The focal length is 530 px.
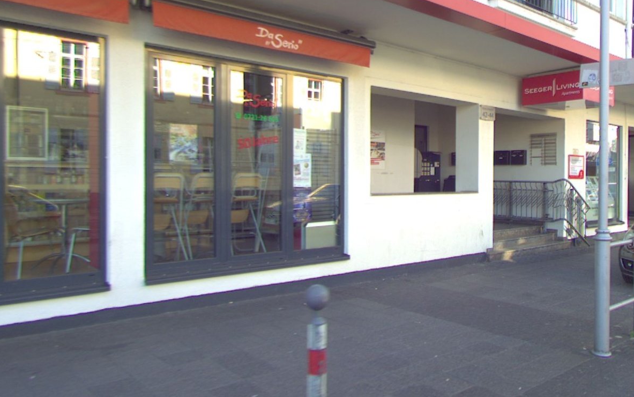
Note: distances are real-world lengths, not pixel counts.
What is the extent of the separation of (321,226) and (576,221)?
6846 millimetres

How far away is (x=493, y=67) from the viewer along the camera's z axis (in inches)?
359

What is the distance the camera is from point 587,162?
36.9ft

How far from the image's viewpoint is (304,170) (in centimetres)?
697

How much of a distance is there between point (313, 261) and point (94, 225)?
8.46 feet

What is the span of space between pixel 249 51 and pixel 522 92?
5689mm

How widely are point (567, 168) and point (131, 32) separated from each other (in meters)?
8.93

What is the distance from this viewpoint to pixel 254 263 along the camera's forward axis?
21.0 ft

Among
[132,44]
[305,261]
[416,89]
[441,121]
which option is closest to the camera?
[132,44]

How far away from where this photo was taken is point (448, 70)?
27.4ft

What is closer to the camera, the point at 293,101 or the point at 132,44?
the point at 132,44

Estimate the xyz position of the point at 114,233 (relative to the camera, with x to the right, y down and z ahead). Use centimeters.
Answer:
(-196, 33, 555)

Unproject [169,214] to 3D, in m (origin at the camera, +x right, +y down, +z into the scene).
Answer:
(-1.69, 0.18, 6.47)

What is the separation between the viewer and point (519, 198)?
459 inches

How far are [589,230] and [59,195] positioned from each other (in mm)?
10287

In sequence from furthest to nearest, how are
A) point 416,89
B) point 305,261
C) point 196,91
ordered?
1. point 196,91
2. point 416,89
3. point 305,261

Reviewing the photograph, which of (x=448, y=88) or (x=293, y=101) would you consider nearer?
(x=293, y=101)

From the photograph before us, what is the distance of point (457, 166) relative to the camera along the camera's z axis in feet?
30.6

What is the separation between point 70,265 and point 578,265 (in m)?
7.37

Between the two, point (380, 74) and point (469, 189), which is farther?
point (469, 189)

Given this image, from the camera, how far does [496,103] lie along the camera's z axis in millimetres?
9190

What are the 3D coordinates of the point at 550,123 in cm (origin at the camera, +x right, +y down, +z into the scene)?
(509, -157, 1100)

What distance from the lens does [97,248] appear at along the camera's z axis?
5.52 meters
